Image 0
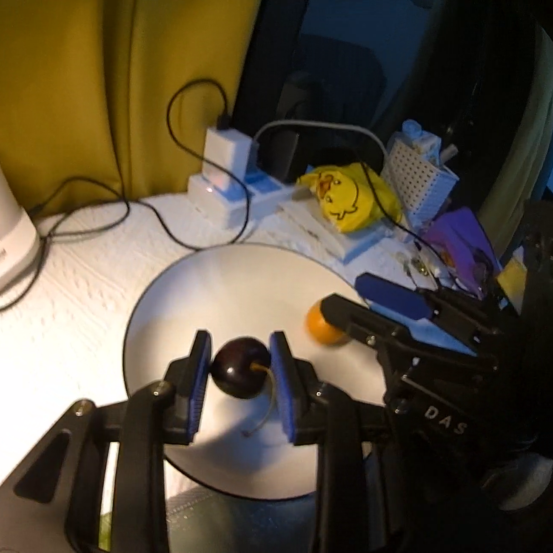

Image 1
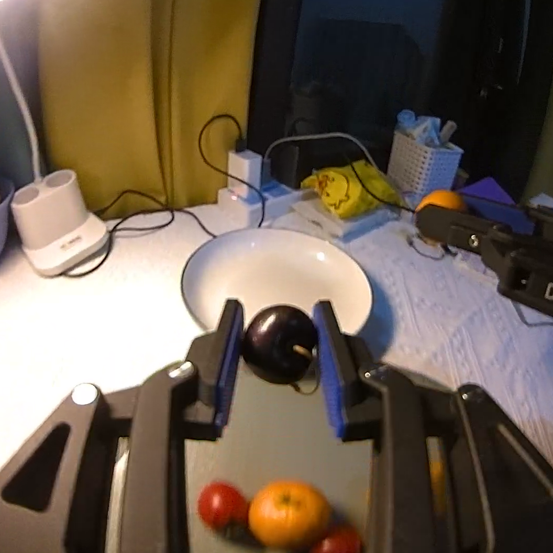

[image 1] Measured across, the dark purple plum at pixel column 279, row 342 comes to 1.0 inches.
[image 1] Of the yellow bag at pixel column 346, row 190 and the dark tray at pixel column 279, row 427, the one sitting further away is the yellow bag.
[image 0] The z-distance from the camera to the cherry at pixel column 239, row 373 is 3.9 inches.
